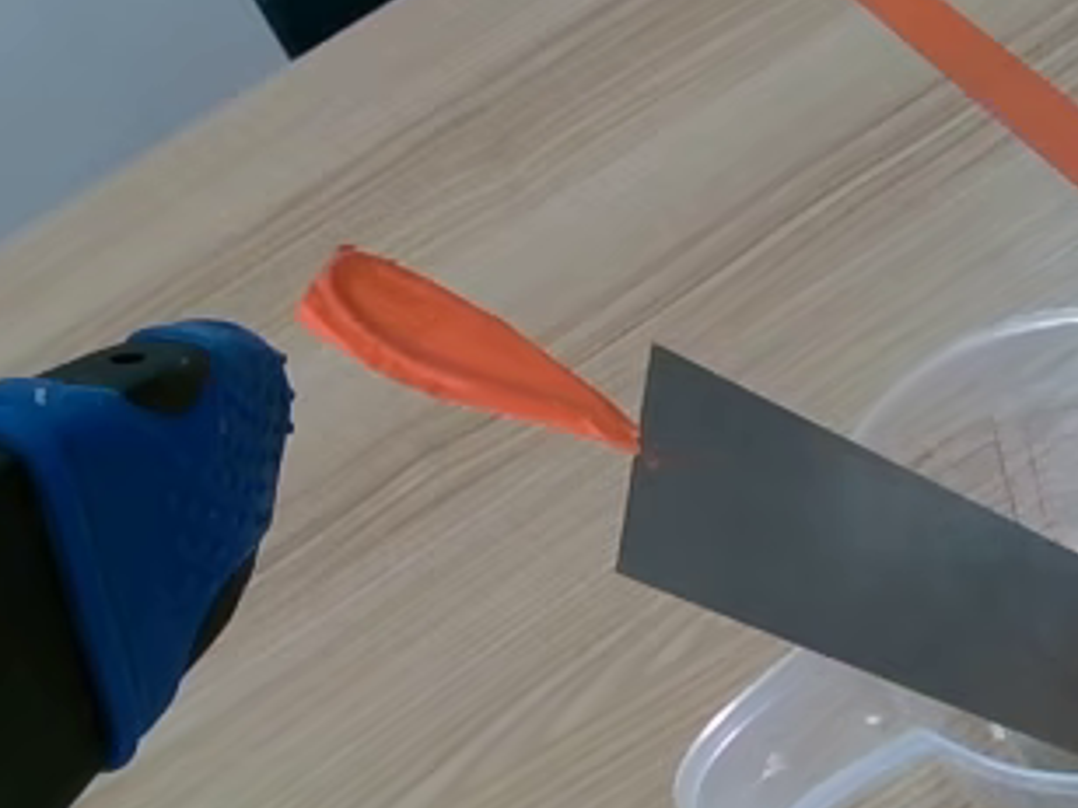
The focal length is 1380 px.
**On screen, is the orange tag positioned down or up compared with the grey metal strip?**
up

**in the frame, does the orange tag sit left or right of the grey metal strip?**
left

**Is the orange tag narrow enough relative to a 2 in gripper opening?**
yes

